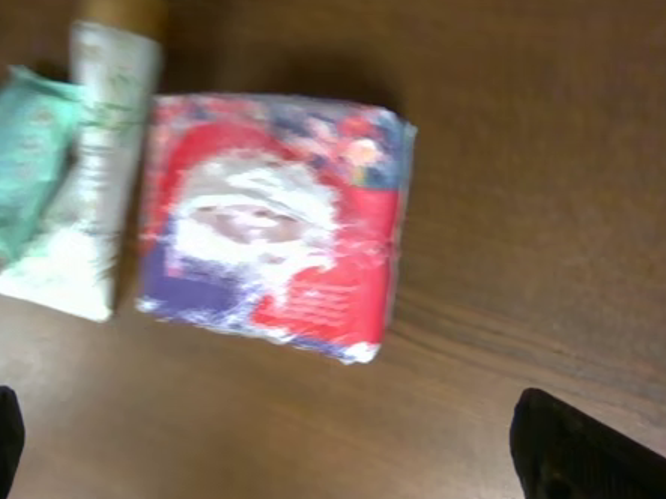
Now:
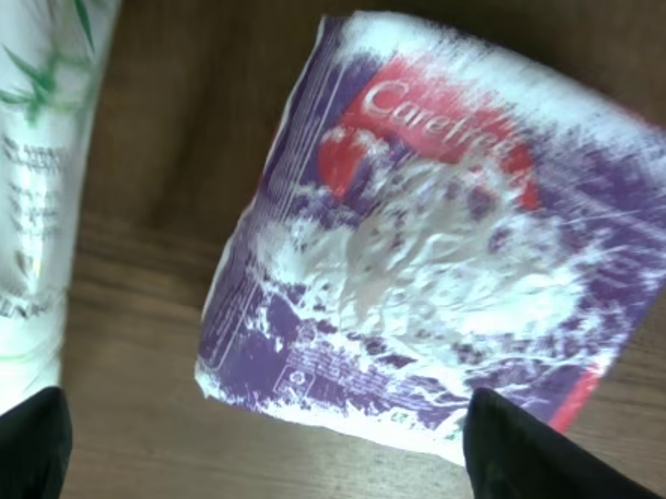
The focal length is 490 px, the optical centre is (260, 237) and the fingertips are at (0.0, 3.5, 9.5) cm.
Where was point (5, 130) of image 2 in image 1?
[82, 139]
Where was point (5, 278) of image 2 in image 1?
[75, 213]
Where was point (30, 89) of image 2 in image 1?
[95, 119]
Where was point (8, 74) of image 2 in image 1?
[87, 113]
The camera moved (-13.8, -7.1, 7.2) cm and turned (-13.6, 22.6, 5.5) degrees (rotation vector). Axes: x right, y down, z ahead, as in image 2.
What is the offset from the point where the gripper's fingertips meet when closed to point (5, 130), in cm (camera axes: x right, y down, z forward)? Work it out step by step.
Same point in image 1: (82, 139)
Lens distortion: small
Corrected for the turn = (82, 139) rotated by (13.6, -22.6, -5.5) degrees = (-245, -6)
Shift in x = -245 - 5 = -250 px
Pixels from centre = -245 - 260 = -505 px
Depth = (focal length * move right - pixels from centre * move ahead) / shift = (490 * (-13.8) - (-505) * 7.2) / (-250) = (-6762 - (-3636)) / (-250) = -3126 / (-250) = 12.5 cm
Right of the camera = (x - centre x) * depth / focal length = (5 - 260) * 12.5 / 490 = -6.5 cm
Down from the camera = (y - centre y) * depth / focal length = (130 - 237) * 12.5 / 490 = -2.7 cm
From the fingertips = (right, down, depth) - fingertips = (-6.5, -2.7, 12.5) - (0.0, 3.5, 9.5) = (-6.5, -6.2, 3.0) cm
Between the fingers? no
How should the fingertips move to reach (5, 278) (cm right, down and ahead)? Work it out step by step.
Same point in image 1: (75, 213)
Lens distortion: small
Corrected for the turn = (75, 213) rotated by (13.6, -22.6, -5.5) degrees = (-227, 102)
Shift in x = -227 - 5 = -232 px
Pixels from centre = -227 - 260 = -487 px
Depth = (focal length * move right - pixels from centre * move ahead) / shift = (490 * (-13.8) - (-487) * 7.2) / (-232) = (-6762 - (-3506.4)) / (-232) = -3255.6 / (-232) = 14.0 cm
Right of the camera = (x - centre x) * depth / focal length = (5 - 260) * 14.0 / 490 = -7.3 cm
Down from the camera = (y - centre y) * depth / focal length = (278 - 237) * 14.0 / 490 = 1.2 cm
From the fingertips = (right, down, depth) - fingertips = (-7.3, 1.2, 14.0) - (0.0, 3.5, 9.5) = (-7.3, -2.3, 4.5) cm
Between the fingers? no
